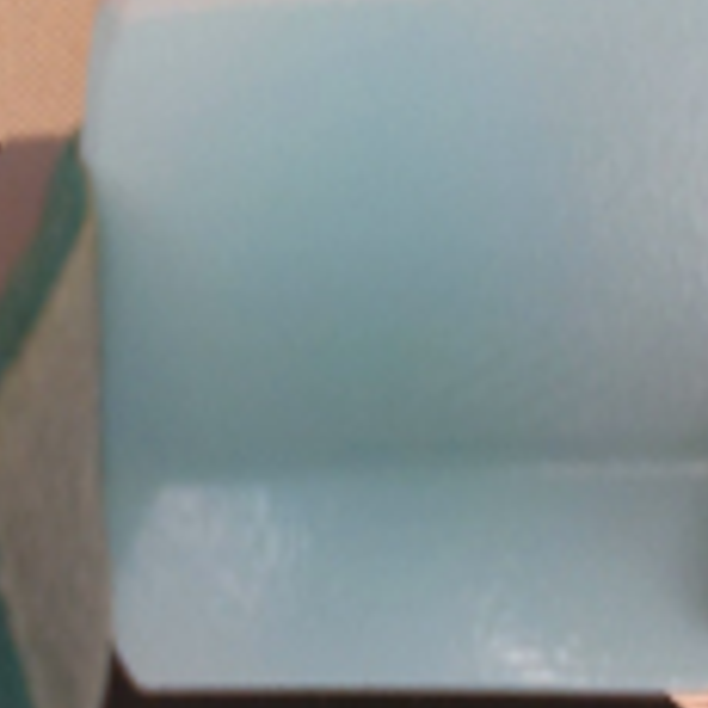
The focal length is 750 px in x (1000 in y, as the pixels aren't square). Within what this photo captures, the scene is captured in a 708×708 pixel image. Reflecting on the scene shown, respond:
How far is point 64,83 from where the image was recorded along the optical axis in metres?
0.21

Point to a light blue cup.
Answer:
(421, 347)

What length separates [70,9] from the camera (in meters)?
0.20

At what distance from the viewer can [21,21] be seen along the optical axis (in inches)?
8.06

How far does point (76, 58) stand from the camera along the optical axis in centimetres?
20.7

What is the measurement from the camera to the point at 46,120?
0.21 m

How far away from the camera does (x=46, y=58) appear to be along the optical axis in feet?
0.68
